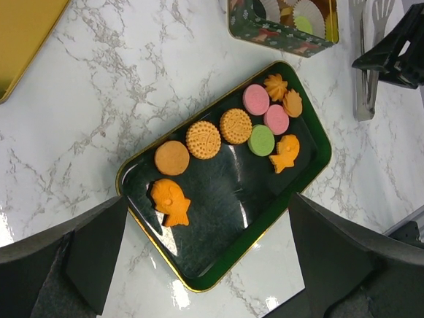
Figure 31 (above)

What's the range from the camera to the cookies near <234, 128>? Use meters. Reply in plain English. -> Around 0.380 m.
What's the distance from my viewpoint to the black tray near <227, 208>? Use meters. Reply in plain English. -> About 0.378 m.
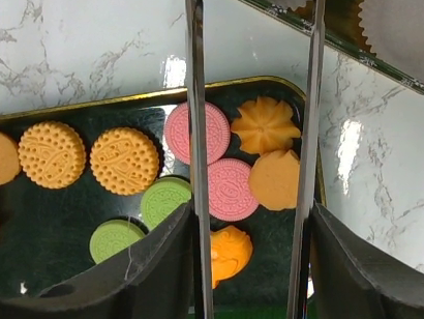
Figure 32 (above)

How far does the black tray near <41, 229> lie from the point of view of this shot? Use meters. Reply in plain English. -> I'd estimate 0.329 m.
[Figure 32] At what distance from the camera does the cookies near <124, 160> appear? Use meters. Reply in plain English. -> I'd estimate 0.285 m.
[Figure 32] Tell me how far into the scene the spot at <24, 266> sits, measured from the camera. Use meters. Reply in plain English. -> 0.341 m.
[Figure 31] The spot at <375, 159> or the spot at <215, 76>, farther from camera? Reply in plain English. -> The spot at <375, 159>.
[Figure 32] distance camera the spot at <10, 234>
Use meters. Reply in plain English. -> The depth is 0.336 m.
